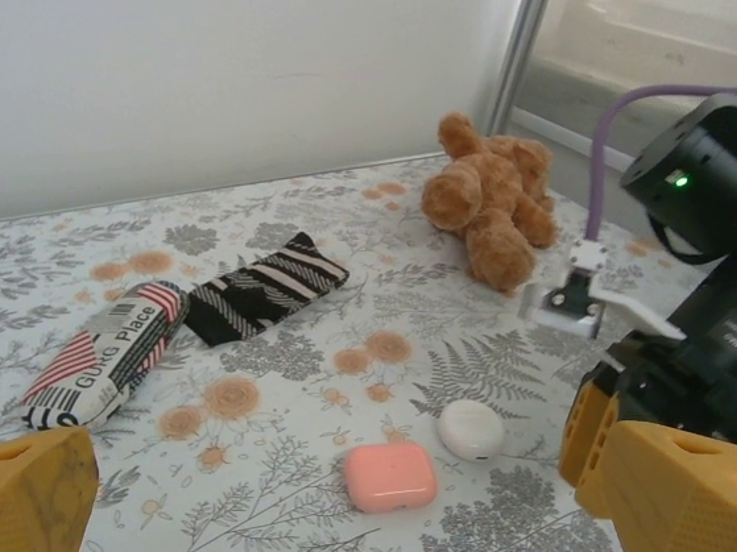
Teleop here, how wide is the pink case so I can set the jaws? Give it in meters.

0.041 metres

How long is the pink case physically? Give it in meters.

0.059 metres

What distance separates the pink case from the camera? Give it in meters.

0.337 metres

Please compute the straight-line distance between the teddy at (499, 228) and the pink case at (388, 476). Give it in meters.

0.319 metres

Distance of the teddy at (499, 228) from the lens? Give it in meters.

0.563 metres

